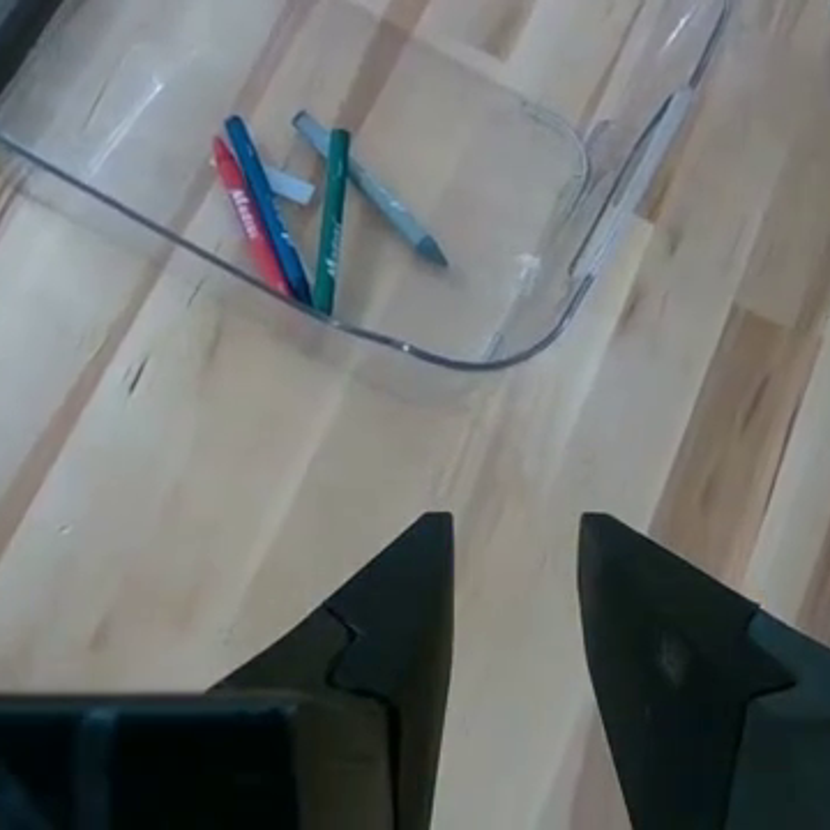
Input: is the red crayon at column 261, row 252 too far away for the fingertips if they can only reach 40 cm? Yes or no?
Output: no
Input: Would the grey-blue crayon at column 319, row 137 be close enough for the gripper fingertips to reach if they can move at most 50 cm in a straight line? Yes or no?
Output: yes
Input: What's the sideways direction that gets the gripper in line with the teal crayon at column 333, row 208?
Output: left
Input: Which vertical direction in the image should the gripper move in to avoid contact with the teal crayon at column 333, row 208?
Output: down
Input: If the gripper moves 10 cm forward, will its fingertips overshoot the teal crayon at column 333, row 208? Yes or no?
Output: no
